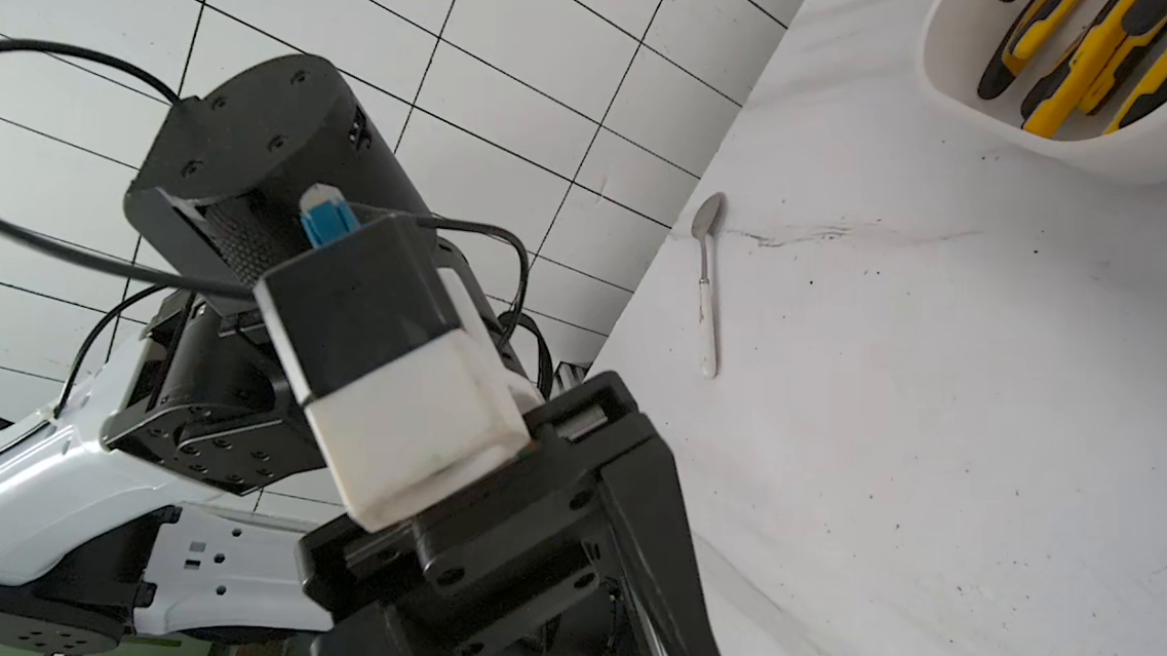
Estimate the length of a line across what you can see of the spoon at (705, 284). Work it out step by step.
Actual size ≈ 15.7 cm
Opposite edges: (702, 366), (709, 196)
Apparent size = √((709 − 702)² + (366 − 196)²) = 170 px
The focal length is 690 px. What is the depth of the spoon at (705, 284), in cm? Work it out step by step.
Depth = focal length × actual size / apparent size = 690 × 15.7 / 170 = 63.7 cm
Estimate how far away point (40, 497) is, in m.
0.325
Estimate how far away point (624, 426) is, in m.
0.160
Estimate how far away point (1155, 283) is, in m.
0.315
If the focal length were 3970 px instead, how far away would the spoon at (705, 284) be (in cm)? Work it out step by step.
Depth = focal length × actual size / apparent size = 3970 × 15.7 / 170 = 366.6 cm
